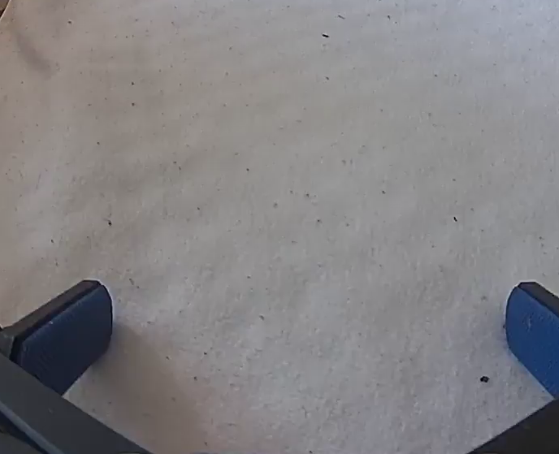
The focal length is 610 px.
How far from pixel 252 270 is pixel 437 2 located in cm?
18.9

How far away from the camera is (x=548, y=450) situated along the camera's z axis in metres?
0.07

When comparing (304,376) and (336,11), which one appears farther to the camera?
(336,11)

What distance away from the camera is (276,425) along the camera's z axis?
0.14 metres

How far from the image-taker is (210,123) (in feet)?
0.71

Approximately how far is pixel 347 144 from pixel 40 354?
0.425 feet

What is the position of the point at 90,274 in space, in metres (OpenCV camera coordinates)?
(-0.055, 0.015, 0.170)

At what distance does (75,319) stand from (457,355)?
93mm

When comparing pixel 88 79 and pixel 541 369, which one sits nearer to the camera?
pixel 541 369

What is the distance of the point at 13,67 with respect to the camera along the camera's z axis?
251 mm

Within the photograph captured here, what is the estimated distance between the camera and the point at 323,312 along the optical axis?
16.0 centimetres

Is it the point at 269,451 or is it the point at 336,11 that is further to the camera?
the point at 336,11

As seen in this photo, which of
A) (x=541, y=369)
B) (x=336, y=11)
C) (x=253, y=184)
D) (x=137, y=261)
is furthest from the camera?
(x=336, y=11)

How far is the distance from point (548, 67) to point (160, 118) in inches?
6.54

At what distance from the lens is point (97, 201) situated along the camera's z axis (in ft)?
0.63

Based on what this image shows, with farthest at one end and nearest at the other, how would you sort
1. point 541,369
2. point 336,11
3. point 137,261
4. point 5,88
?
point 336,11
point 5,88
point 137,261
point 541,369

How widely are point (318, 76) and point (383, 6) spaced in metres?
0.07

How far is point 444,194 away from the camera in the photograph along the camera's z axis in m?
0.19

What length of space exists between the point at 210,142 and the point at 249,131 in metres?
0.01

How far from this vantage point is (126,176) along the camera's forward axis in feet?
0.65

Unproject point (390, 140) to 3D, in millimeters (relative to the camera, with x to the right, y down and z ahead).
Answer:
(39, -30, 208)

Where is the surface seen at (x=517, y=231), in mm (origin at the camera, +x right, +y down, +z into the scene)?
(73, 3, 176)

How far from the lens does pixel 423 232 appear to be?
0.584ft
